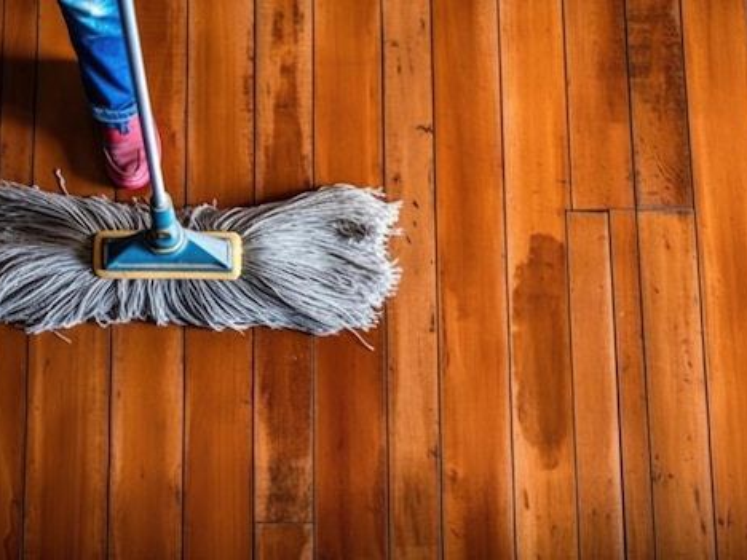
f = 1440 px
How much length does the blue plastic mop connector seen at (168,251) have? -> Roughly 0.6 feet.
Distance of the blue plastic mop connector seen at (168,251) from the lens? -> Depth: 6.3 feet.
